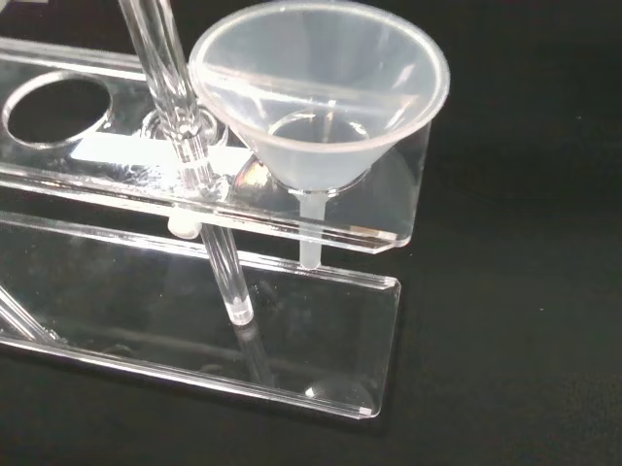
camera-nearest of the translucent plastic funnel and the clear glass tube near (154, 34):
The clear glass tube
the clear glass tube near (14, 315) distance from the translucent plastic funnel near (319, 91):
28.1cm
